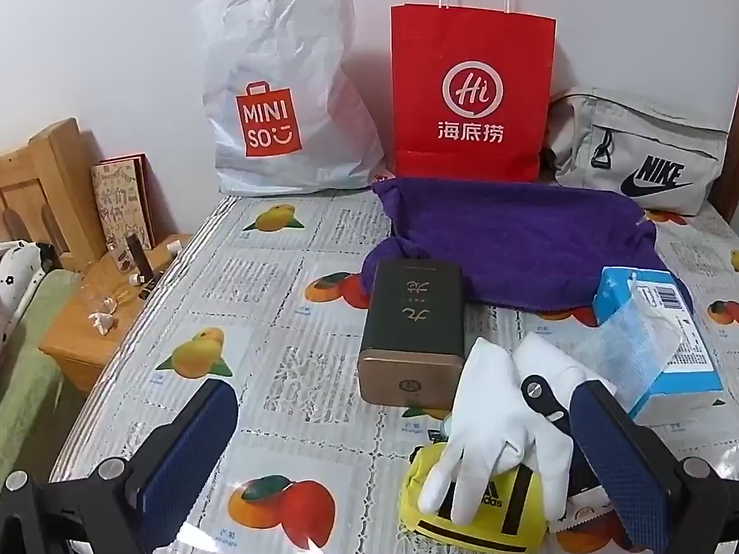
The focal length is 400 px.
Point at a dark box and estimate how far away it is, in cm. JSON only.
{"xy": [412, 347], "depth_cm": 29.2}
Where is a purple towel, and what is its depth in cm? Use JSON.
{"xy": [527, 244], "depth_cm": 48.7}
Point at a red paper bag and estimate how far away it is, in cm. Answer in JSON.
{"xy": [470, 72], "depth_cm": 50.0}
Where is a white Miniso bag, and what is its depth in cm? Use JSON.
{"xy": [294, 128], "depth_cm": 48.3}
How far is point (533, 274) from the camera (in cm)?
44.5
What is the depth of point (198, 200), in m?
0.78
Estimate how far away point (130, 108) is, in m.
0.64
